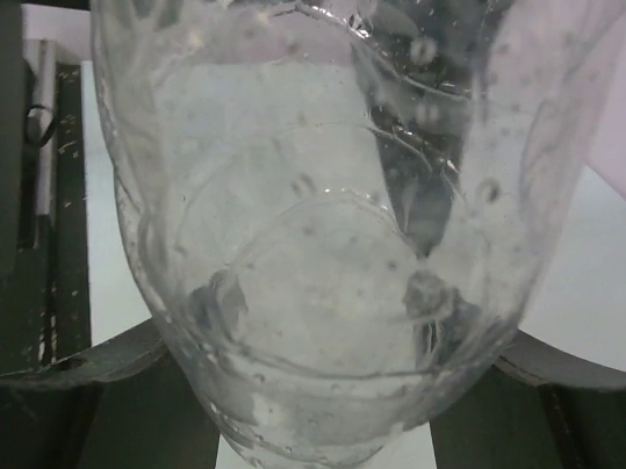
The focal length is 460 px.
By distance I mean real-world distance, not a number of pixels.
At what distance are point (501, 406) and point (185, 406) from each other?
0.209 ft

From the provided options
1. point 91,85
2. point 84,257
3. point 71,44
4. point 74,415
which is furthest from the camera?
point 71,44

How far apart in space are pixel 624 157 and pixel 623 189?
4.7 centimetres

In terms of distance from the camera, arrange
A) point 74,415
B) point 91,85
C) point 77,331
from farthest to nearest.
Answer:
1. point 91,85
2. point 77,331
3. point 74,415

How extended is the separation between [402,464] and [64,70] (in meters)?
0.66

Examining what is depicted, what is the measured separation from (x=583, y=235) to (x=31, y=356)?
60.5 cm

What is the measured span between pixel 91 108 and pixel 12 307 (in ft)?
1.01

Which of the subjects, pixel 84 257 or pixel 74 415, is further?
pixel 84 257

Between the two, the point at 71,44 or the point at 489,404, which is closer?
the point at 489,404

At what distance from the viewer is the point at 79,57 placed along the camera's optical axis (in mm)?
675

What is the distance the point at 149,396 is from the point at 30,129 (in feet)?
1.88

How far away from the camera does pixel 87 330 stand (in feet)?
1.23

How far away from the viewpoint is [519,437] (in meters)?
0.07

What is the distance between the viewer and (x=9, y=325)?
362 millimetres

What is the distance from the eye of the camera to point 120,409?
6.8cm

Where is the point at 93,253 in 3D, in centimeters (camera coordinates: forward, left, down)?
(42.6, 20.3, 1.8)

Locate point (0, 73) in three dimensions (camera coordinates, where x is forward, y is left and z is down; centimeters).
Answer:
(9.5, 6.5, -3.3)

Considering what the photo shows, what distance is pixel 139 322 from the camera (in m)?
0.39

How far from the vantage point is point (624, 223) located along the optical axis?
1.956ft

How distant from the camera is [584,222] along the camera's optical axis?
0.58 meters

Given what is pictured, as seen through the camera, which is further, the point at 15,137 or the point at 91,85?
the point at 91,85

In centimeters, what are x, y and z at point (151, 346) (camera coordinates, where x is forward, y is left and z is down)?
(8.9, 3.1, 2.2)

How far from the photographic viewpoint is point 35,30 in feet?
2.23
